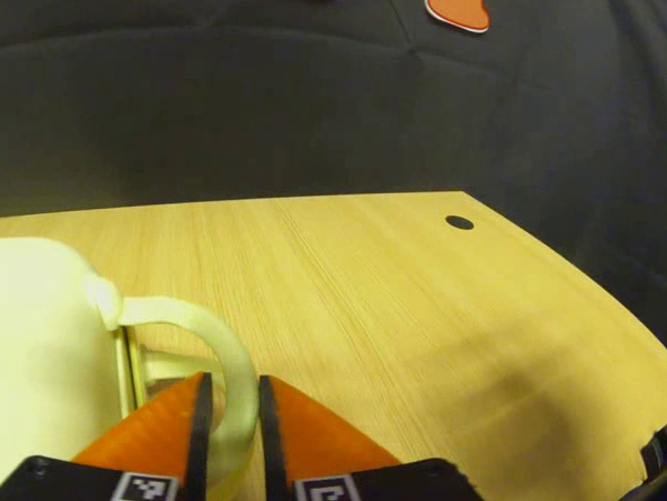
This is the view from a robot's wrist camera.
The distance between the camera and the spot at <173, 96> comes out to 432 millimeters.
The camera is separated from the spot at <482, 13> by 491 millimeters.
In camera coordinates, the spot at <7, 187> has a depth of 401 millimeters.
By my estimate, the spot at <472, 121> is 664 millimeters from the camera.
